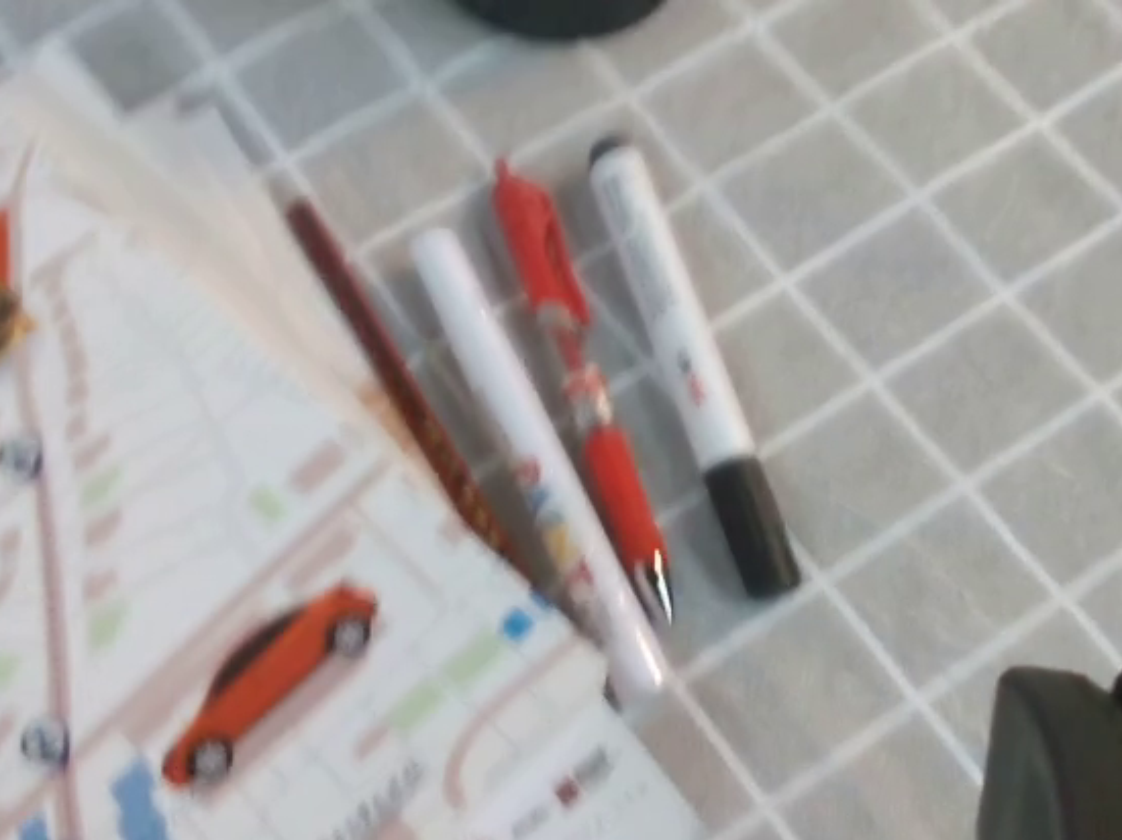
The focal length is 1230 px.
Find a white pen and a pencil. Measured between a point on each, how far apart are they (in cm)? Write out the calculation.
White pen: pixel (608, 610), depth ≈ 30.2 cm
Pencil: pixel (311, 229), depth ≈ 35.0 cm
Offset in the image plane ≈ 13.4 cm
Depth offset = 35.0 - 30.2 = 4.8 cm
Total distance = √(offset in the image plane² + depth offset²) = √(13.4² + 4.8²) = 14.2 cm
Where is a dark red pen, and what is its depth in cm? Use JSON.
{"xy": [523, 204], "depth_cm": 34.6}
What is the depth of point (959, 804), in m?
0.300
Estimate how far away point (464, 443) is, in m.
0.331
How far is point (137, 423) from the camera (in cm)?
29.5
